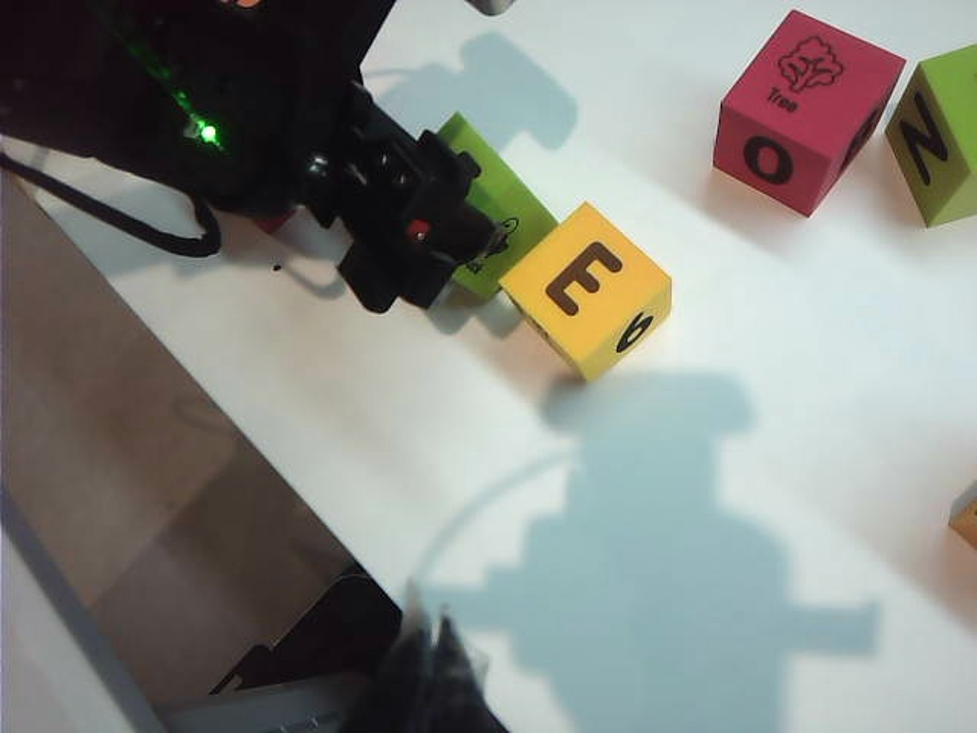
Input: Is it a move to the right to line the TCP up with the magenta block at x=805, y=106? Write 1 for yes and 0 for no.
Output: 1
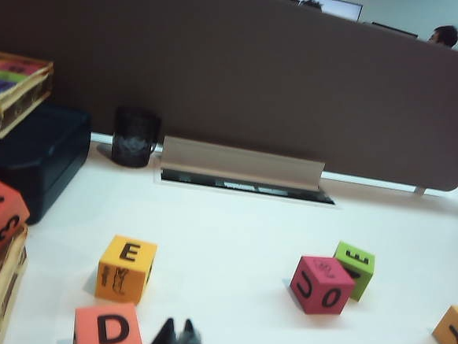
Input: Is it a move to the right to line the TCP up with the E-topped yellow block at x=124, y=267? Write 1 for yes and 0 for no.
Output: 0
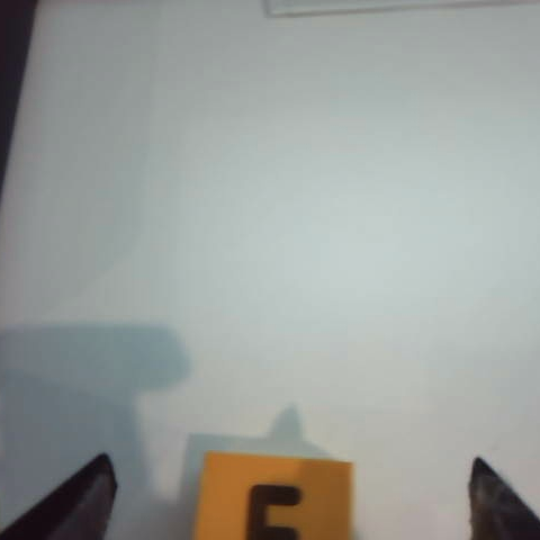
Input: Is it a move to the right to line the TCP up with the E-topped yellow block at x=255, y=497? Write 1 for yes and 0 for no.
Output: 0
